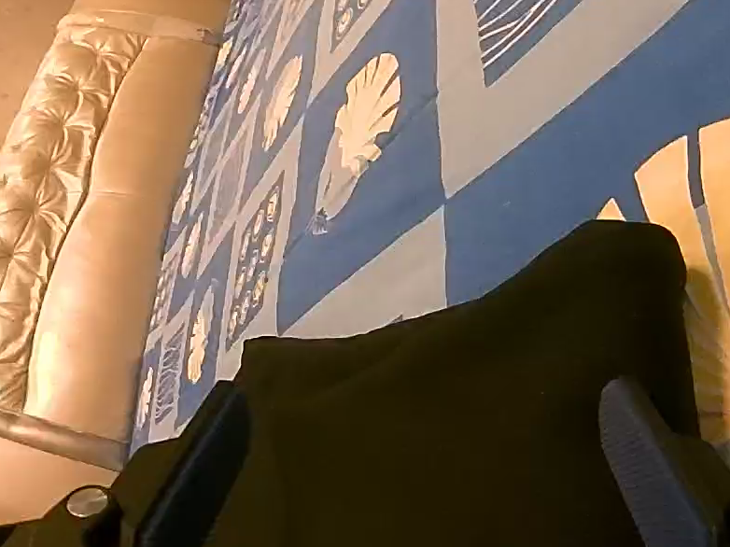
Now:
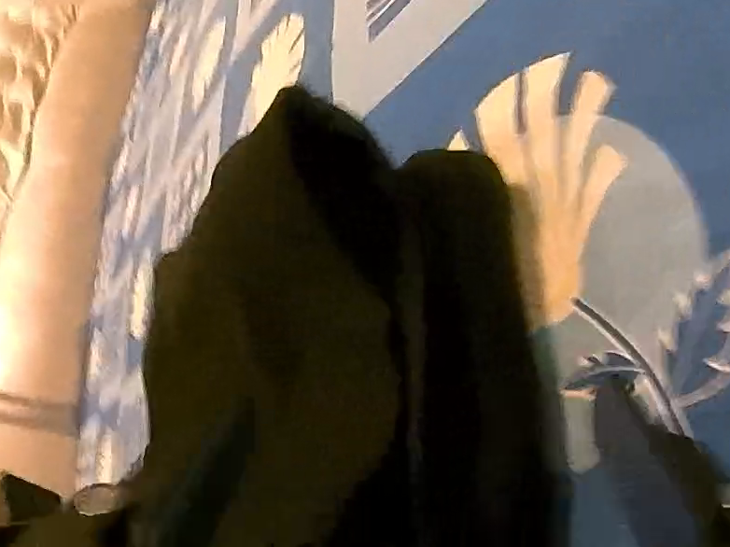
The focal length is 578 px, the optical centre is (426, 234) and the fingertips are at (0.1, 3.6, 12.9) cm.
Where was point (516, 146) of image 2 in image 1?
[692, 220]
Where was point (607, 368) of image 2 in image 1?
out of view
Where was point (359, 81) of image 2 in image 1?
[476, 130]
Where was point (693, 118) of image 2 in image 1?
out of view
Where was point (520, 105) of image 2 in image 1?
[695, 172]
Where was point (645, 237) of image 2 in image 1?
out of view
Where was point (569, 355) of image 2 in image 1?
out of view
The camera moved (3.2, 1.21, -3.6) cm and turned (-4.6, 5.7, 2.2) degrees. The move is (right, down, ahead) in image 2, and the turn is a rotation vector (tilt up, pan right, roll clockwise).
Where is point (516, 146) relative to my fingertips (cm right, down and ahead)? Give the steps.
In image 1: (692, 220)
Lens distortion: too large to triangulate
Estimated depth ≈ 21.0 cm
Right of the camera = (x - centre x) · depth / focal length = (516 - 426) · 21.0 / 578 = 3.3 cm
Down from the camera = (y - centre y) · depth / focal length = (146 - 234) · 21.0 / 578 = -3.2 cm
From the fingertips = (right, down, depth) - fingertips = (3.3, -3.2, 21.0) - (0.1, 3.6, 12.9) = (3.2, -6.8, 8.1) cm
Would the fingertips close on that exact spot? no
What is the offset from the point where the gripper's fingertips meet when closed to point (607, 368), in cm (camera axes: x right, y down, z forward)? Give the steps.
In image 1: out of view, so can't triangulate
Estimated depth ≈ 16.0 cm
Right of the camera ≈ 5.3 cm
Down from the camera ≈ 3.9 cm
From the fingertips = (right, down, depth) - fingertips = (5.3, 3.9, 16.0) - (0.1, 3.6, 12.9) = (5.2, 0.3, 3.1) cm
Would the fingertips close on that exact spot? no
